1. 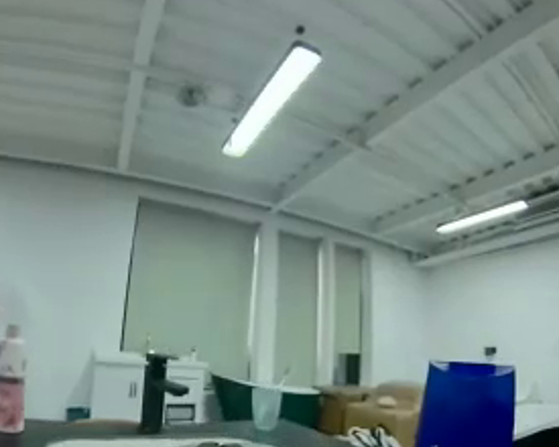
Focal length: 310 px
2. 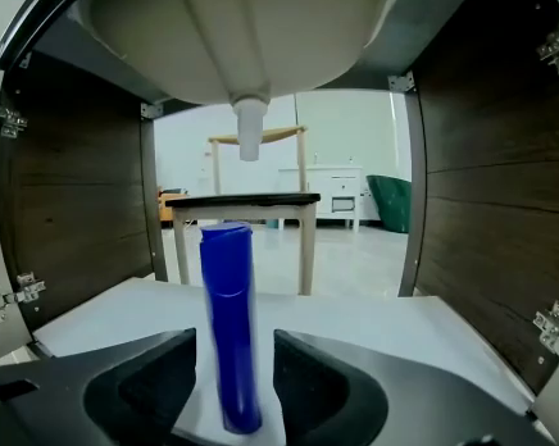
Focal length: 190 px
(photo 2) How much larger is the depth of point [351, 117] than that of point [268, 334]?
Close to 7.8 ft.

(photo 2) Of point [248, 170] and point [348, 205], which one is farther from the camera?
Point [248, 170] is the more distant one.

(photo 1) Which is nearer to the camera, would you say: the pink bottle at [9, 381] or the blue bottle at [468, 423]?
Closer: the blue bottle

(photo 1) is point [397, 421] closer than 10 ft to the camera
Yes

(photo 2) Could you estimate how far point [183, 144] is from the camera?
The depth is 9.5 ft.

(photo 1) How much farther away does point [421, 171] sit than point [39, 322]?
About 4.1 ft.

